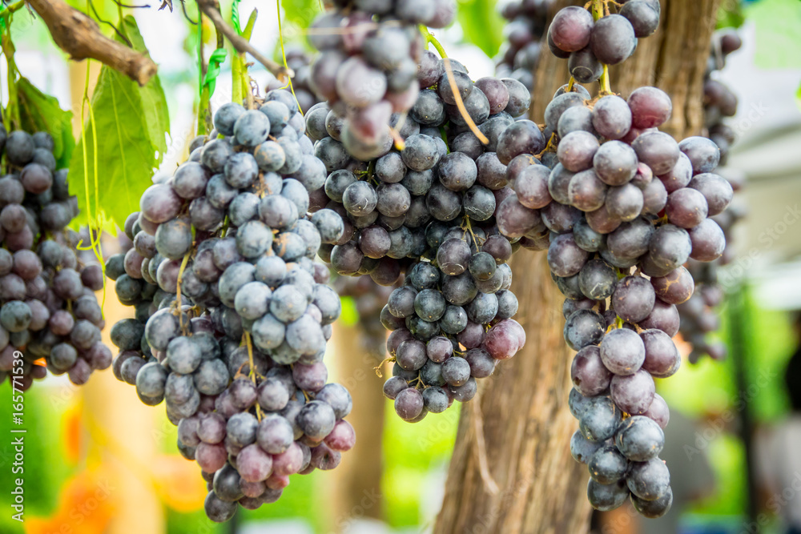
- I want to know how far the surface at [311, 383] is from the green leaf located at [119, 143].
A: 0.053 metres
B: 0.214 metres
C: 0.106 metres
D: 0.430 metres
- B
- Could you estimate how far the bunch of purple grapes located at [617, 266] is from the camera?
A: 0.390 metres
B: 0.192 metres
- A
- Where along the depth axis is the green leaf located at [119, 143], counting from the camera?
A: 0.980 metres
B: 0.510 metres
- B
- distance camera the hanging grape bunch located at [238, 308]
A: 0.370 metres
B: 0.555 metres
C: 0.165 metres
D: 0.247 metres
- A
- Find the distance between the hanging grape bunch located at [238, 308] and the bunch of purple grapes located at [617, 266].
A: 0.089 metres
B: 0.166 metres
C: 0.568 metres
D: 0.307 metres
- B
